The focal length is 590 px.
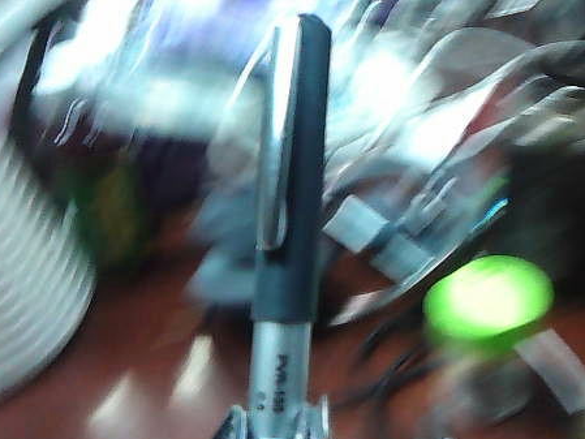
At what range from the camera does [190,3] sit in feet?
3.01

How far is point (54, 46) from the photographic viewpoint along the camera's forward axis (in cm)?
53.0

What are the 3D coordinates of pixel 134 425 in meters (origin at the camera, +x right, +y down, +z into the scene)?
(-0.099, 0.130, 0.388)

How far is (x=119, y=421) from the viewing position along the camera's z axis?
393 millimetres

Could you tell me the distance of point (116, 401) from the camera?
16.03 inches

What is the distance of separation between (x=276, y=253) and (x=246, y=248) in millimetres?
348

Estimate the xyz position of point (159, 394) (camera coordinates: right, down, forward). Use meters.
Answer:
(-0.088, 0.116, 0.408)

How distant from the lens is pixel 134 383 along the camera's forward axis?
16.50 inches

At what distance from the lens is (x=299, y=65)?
10.6 centimetres

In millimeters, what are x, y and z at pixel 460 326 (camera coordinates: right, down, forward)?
(89, 56, 311)

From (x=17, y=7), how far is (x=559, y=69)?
0.44 metres

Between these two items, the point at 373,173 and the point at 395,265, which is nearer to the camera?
the point at 395,265

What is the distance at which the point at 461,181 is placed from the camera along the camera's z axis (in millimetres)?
472

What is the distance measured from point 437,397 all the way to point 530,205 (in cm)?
13.7

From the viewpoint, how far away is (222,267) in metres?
0.43

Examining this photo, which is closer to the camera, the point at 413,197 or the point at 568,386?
the point at 568,386

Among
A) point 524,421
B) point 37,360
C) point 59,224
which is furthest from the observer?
point 59,224

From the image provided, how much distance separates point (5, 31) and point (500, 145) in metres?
0.40

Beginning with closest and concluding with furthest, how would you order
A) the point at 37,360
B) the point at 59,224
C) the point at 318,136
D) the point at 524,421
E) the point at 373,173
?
the point at 318,136 < the point at 524,421 < the point at 37,360 < the point at 59,224 < the point at 373,173

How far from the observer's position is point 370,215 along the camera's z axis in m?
0.50

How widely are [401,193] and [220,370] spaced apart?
0.710ft

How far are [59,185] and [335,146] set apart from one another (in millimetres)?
284

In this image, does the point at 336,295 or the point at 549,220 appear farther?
the point at 336,295
